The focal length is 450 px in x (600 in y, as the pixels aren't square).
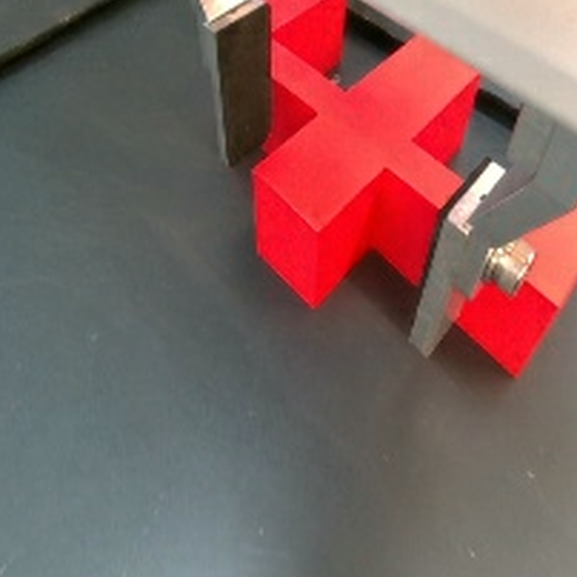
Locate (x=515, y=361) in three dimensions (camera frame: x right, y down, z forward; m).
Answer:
(0.075, 0.018, 0.144)

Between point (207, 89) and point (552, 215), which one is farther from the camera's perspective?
point (207, 89)

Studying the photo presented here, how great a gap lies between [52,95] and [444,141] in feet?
0.589

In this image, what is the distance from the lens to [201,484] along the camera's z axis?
129 millimetres

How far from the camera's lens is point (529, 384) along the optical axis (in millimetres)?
146

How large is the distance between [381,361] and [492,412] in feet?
0.123

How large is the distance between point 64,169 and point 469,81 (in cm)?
16.9

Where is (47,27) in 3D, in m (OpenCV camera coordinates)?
(-0.121, -0.098, 0.229)

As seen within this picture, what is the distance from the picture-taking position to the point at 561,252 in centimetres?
13.4

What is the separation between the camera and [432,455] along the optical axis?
134 millimetres

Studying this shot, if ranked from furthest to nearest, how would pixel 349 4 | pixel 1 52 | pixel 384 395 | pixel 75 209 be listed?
pixel 349 4 → pixel 1 52 → pixel 75 209 → pixel 384 395

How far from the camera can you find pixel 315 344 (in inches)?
6.00

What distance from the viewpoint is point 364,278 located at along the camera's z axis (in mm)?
166

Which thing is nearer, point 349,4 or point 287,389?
point 287,389

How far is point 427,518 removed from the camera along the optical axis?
125 millimetres

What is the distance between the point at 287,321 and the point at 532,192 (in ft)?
0.281

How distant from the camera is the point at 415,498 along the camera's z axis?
12.8 cm

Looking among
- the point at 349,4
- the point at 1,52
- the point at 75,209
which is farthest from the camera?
the point at 349,4

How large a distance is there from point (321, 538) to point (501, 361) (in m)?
0.076

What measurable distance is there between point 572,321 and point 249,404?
118 mm

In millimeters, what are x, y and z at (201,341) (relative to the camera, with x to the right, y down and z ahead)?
(-29, 14, 152)

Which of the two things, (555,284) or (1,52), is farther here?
(1,52)

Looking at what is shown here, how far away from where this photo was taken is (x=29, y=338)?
0.497ft
